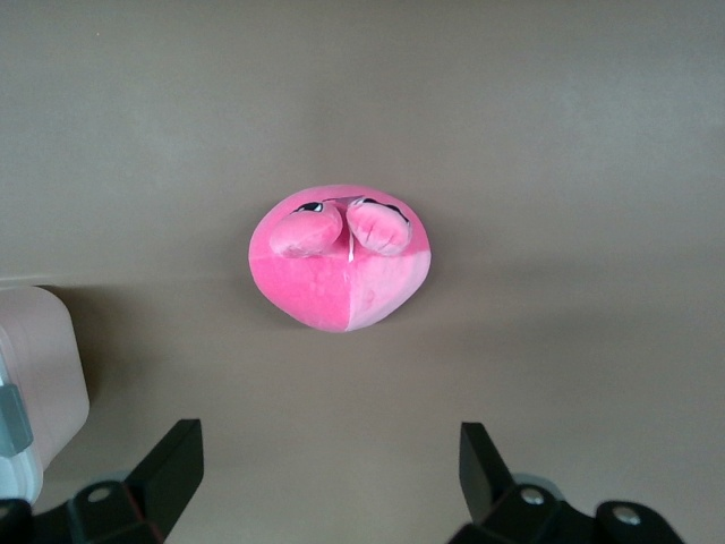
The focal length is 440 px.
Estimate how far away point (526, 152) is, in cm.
50.9
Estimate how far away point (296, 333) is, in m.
0.544
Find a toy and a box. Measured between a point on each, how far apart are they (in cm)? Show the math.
Toy: at (340, 265), depth ≈ 37.6 cm
Box: at (40, 362), depth ≈ 44.3 cm
Offset across the image ≈ 32.6 cm
Depth offset = 44.3 - 37.6 = 6.7 cm
Total distance = sqrt(offset across the image^2 + depth offset^2) = sqrt(32.6^2 + 6.7^2) = 33.3 cm
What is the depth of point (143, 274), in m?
0.523
